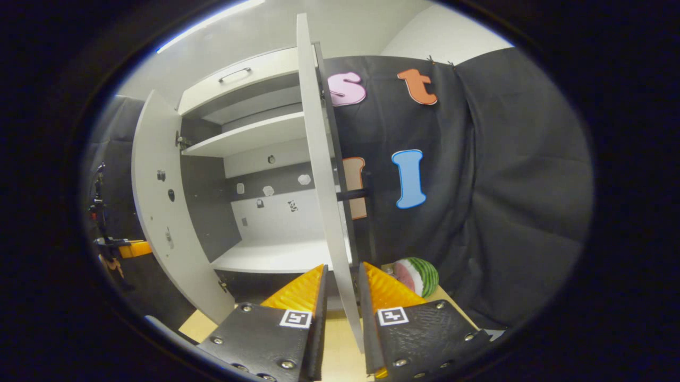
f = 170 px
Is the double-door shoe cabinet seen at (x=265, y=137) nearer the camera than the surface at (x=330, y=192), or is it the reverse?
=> The surface at (x=330, y=192)
